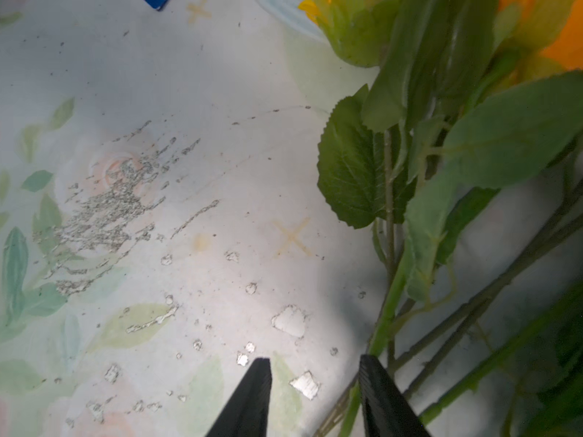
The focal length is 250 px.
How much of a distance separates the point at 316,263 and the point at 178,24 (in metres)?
0.203

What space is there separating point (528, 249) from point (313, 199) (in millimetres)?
124

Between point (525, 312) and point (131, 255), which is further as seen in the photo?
point (131, 255)

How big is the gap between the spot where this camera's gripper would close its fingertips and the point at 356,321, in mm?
56

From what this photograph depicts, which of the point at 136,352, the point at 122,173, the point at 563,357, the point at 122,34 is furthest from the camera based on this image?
the point at 122,34

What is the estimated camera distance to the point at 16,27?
0.238 meters

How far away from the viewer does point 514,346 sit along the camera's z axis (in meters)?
0.120

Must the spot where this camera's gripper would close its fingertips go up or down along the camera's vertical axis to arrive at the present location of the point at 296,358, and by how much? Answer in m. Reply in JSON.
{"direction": "down", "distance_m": 0.024}

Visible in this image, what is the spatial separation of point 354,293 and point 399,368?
0.045 meters

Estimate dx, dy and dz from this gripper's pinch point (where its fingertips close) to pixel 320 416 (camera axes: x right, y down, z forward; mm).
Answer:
(9, 52, 43)

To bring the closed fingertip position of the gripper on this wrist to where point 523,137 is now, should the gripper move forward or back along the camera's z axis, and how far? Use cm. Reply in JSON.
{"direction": "back", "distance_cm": 2.3}

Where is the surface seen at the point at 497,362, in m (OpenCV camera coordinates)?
(0.110, 0.072, 0.122)

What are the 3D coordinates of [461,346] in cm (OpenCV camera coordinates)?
(9.3, 6.5, 12.6)

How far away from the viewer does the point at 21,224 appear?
20.3cm

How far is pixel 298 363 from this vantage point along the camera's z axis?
144mm

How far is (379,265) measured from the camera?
0.466 feet

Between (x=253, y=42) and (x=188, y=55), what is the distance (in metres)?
0.051

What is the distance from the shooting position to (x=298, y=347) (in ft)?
0.476

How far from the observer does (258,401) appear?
2.95 inches

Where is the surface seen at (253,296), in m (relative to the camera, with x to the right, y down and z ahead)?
(-0.023, 0.046, 0.156)

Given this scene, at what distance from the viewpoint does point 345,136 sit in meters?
0.132

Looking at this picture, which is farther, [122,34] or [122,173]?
[122,34]

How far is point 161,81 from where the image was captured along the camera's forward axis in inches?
7.79

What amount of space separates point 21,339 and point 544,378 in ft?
1.090

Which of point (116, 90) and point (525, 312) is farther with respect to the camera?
point (116, 90)

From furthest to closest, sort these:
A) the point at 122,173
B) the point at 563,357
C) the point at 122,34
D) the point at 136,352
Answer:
the point at 122,34 → the point at 122,173 → the point at 136,352 → the point at 563,357

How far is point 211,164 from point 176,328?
10.4 centimetres
